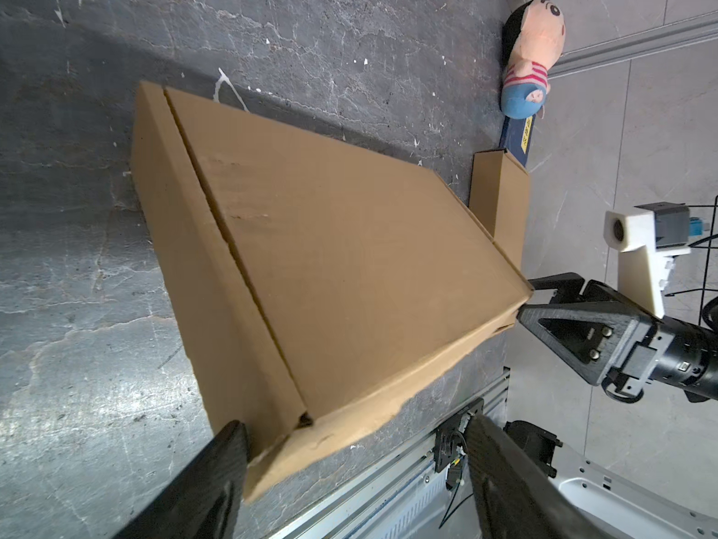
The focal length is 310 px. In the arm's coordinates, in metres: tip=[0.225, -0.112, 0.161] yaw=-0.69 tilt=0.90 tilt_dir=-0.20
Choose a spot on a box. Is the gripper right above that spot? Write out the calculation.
Box: pixel (339, 278)
Going straight down, the gripper lands at: (175, 333)
Error right in the image ~ 0.029 m
Error up in the image ~ 0.040 m
Image right, in the arm's axes = (cos(yaw), sin(yaw)) = (cos(-0.69), sin(-0.69)) = (0.771, -0.637)
Image up, in the arm's axes = (-sin(yaw), cos(yaw)) = (0.637, 0.771)
Move = error right * image right + error up * image up = 0.029 * (0.771, -0.637) + 0.040 * (0.637, 0.771) = (0.048, 0.012) m
Goal = tip + move = (0.225, -0.112) + (0.048, 0.012) = (0.273, -0.100) m
Length of the move = sqrt(0.048**2 + 0.012**2) = 0.049 m
Lined up (within 0.02 m)? 0.049 >= 0.02, so no
